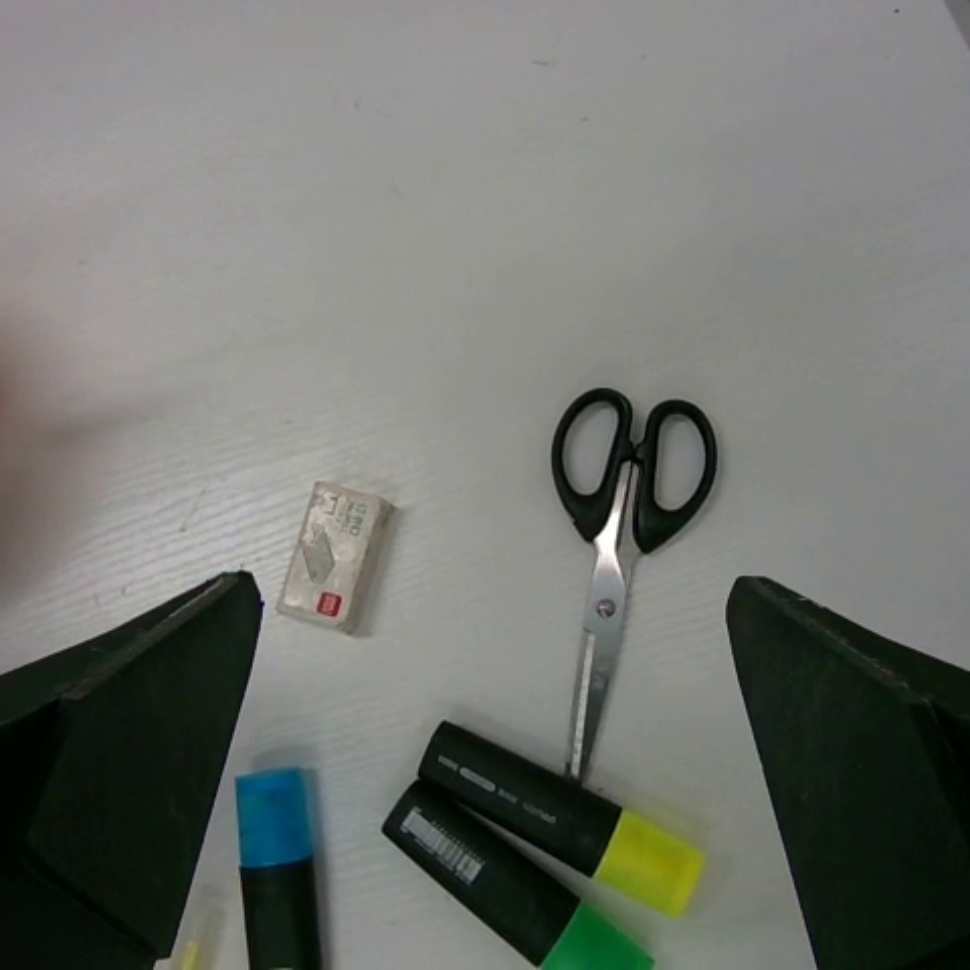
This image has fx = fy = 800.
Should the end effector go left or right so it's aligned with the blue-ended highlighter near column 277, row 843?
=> left
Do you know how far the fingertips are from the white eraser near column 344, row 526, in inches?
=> 6.9
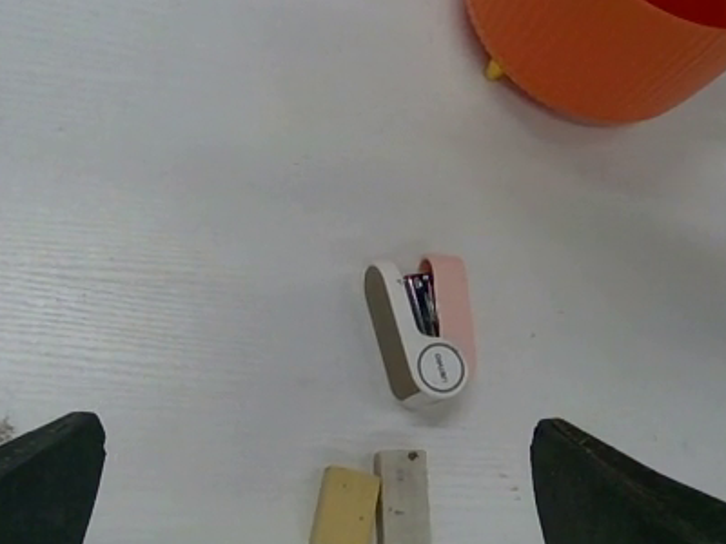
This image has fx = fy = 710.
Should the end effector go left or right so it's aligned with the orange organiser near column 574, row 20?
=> right
